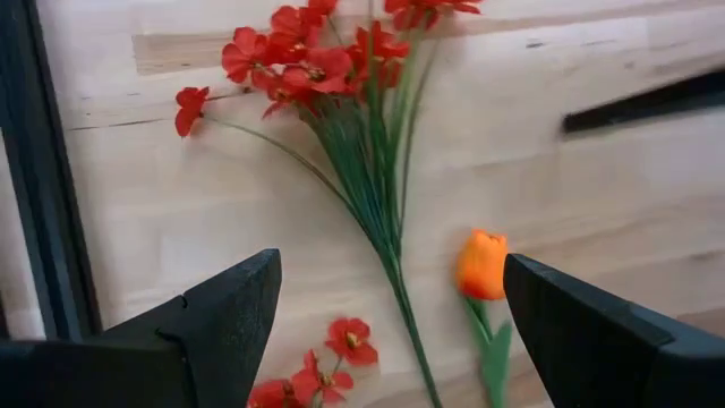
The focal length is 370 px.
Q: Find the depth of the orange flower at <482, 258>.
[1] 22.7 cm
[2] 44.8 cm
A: 1
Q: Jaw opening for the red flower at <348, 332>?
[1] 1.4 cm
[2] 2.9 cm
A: 2
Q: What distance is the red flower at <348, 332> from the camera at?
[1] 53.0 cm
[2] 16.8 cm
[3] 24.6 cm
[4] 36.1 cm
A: 3
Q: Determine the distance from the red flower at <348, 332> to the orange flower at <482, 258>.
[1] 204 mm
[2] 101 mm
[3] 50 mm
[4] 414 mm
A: 2
